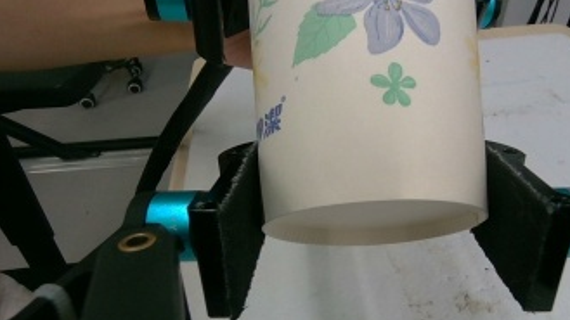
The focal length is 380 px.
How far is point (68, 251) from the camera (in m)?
1.11
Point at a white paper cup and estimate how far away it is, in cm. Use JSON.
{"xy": [371, 151], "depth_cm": 7.2}
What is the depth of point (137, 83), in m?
1.86
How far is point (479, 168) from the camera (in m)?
0.08
